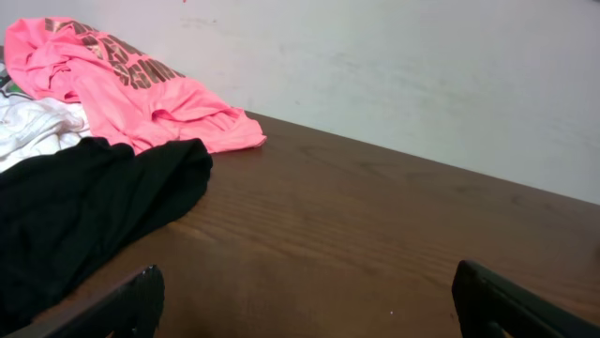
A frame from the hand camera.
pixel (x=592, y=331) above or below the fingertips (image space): Below.
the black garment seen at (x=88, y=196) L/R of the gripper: Left.
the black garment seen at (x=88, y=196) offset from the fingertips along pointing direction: 14.5 cm.
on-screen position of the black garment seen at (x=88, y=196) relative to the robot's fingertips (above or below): Above.
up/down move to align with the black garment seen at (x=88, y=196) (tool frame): 5.9 cm down.
